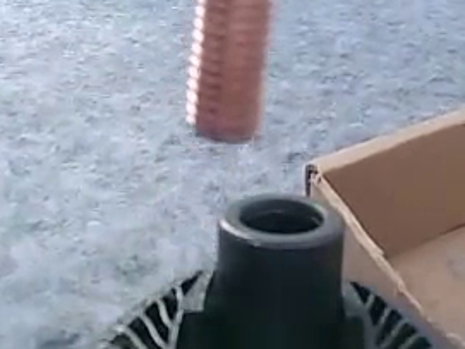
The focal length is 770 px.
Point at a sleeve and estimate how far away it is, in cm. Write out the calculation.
Position in the image: (275, 325)
Opposite edges: (218, 325), (340, 325)
Span in pixels = 340 - 218 = 122 px
Real span ≈ 1.9 cm
Depth = focal length * real span / span in pixels = 770 * 1.9 / 122 = 12.0 cm
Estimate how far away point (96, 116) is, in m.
0.305
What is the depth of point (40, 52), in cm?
35.1
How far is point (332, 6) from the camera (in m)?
0.404
